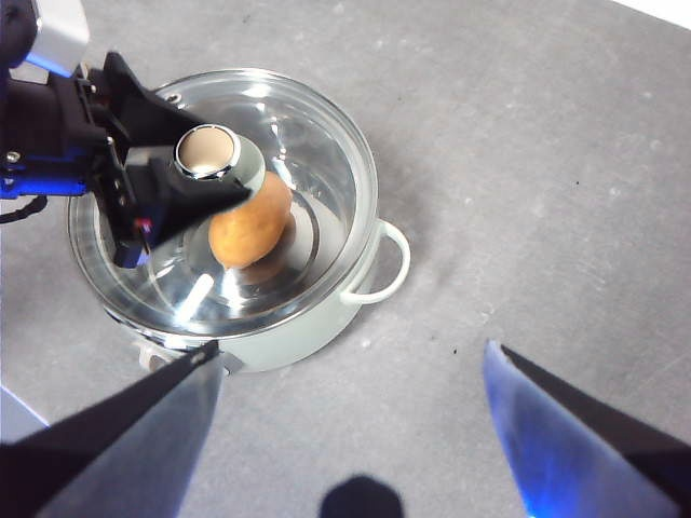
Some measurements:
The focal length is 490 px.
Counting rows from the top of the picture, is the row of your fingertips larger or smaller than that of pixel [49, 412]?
smaller
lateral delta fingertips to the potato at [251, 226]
left: 86 millimeters
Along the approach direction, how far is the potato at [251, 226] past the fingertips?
274 millimeters
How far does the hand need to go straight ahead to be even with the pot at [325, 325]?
235 millimeters
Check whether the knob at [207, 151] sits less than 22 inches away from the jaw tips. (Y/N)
Y
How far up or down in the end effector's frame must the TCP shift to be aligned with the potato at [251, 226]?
down: 50 millimeters
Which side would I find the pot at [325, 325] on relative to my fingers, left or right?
left
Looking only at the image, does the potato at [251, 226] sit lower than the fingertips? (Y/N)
N
